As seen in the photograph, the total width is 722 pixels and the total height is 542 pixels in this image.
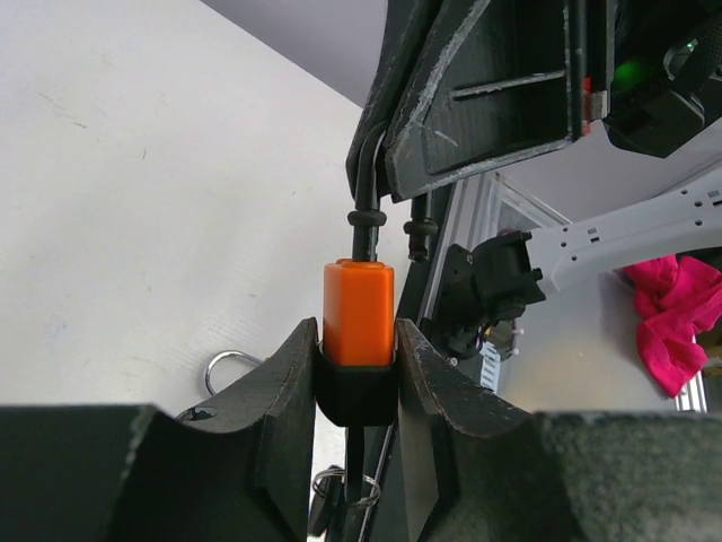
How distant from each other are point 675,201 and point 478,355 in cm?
28.4

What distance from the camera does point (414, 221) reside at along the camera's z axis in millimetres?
136

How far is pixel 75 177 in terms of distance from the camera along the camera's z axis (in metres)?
0.439

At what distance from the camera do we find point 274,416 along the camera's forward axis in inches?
2.79

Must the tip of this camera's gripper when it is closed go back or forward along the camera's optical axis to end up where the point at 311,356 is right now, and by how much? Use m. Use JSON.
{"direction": "back", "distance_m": 0.033}

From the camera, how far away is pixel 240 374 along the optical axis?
437mm

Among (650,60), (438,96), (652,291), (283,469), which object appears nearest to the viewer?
(283,469)

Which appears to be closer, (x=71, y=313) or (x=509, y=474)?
(x=509, y=474)

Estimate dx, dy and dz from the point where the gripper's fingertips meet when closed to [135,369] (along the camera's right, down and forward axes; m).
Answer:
(-0.203, 0.065, 0.245)

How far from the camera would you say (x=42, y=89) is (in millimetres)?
460

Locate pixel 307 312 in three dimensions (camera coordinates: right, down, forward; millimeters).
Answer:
(-63, 38, 500)

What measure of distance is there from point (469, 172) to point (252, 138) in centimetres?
48.6

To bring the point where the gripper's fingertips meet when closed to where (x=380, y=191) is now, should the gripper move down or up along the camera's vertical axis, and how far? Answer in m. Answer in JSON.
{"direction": "up", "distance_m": 0.042}

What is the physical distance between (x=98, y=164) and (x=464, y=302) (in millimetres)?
440

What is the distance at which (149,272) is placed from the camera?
436mm

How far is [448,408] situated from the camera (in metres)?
0.077

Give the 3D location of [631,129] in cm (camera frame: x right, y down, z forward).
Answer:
(14.6, -8.1, 23.9)

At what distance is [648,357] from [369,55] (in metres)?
0.676

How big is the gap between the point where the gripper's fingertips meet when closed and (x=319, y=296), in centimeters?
36.9

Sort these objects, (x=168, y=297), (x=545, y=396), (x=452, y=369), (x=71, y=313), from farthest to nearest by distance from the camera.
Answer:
(x=545, y=396) → (x=168, y=297) → (x=71, y=313) → (x=452, y=369)

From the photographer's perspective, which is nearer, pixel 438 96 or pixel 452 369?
pixel 452 369

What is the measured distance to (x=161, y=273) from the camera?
441mm

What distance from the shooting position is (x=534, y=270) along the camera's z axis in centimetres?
46.6

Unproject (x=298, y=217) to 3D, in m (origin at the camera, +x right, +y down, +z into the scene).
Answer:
(-0.080, -0.075, 0.548)

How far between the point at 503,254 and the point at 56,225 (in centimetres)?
45.1

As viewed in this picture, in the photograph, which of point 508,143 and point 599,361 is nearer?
point 508,143
